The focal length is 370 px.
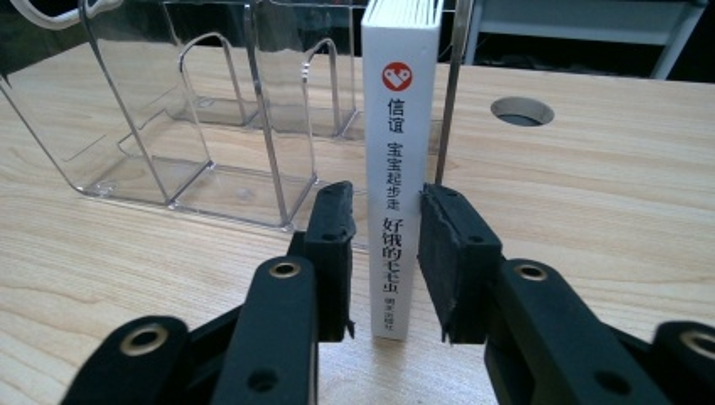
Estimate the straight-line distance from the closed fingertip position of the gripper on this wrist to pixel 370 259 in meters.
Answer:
0.014

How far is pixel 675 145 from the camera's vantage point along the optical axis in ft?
0.852

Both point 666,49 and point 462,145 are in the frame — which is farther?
point 666,49

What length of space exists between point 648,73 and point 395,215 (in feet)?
6.626

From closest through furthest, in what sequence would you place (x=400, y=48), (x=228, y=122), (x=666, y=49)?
(x=400, y=48)
(x=228, y=122)
(x=666, y=49)

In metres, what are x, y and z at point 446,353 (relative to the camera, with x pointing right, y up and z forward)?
(0.039, -0.066, 0.158)

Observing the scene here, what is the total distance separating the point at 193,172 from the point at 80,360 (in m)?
0.120

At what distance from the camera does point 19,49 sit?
0.201 meters

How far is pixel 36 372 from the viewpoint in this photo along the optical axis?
0.161 metres

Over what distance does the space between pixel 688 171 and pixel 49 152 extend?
0.408 m

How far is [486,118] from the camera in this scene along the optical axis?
0.973ft

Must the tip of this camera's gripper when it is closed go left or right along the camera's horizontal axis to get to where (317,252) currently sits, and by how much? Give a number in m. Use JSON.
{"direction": "left", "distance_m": 0.017}

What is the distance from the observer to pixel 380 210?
100 mm

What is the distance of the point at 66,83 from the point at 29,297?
131 millimetres

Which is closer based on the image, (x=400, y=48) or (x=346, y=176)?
(x=400, y=48)

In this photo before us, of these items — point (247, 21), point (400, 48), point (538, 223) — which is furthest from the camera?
point (538, 223)

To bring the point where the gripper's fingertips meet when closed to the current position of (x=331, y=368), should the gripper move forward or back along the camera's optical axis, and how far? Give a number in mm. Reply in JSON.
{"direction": "forward", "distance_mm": 44}

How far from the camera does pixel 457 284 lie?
7.6 centimetres

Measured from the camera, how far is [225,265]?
0.655ft

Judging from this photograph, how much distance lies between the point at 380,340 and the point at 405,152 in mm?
106

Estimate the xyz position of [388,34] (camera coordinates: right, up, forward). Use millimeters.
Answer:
(6, 33, 72)

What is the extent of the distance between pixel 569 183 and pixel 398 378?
169 mm

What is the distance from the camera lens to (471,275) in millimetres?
75

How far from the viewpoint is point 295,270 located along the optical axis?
0.234 feet

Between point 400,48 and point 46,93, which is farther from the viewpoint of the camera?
point 46,93

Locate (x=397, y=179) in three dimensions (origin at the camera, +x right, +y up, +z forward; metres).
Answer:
(0.010, 0.006, 0.094)

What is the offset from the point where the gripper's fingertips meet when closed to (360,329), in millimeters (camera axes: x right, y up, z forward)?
(-7, -52, 56)
